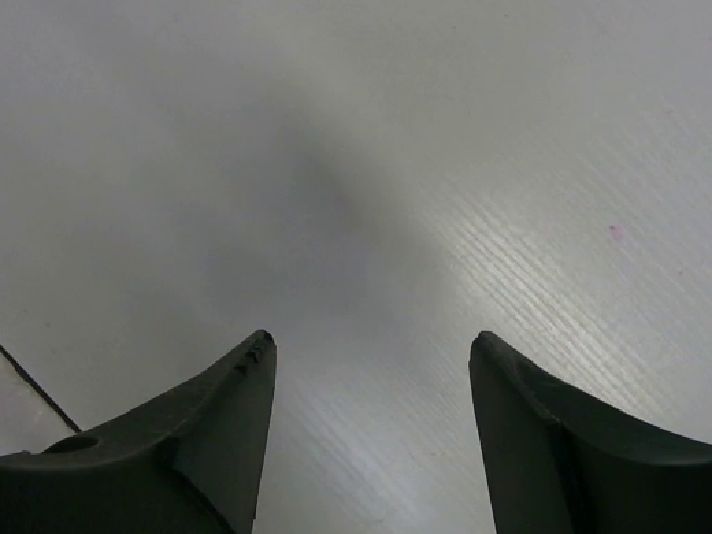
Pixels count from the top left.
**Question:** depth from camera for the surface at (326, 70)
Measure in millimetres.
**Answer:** around 251 millimetres

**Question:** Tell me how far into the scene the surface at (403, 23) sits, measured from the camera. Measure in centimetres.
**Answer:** around 24.6 centimetres

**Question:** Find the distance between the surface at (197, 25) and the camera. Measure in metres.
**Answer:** around 0.254 metres

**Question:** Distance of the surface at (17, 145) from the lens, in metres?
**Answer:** around 0.268 metres

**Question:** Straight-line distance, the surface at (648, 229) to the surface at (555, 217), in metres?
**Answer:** around 0.044 metres

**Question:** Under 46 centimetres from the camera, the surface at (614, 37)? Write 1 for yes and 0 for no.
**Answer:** 1

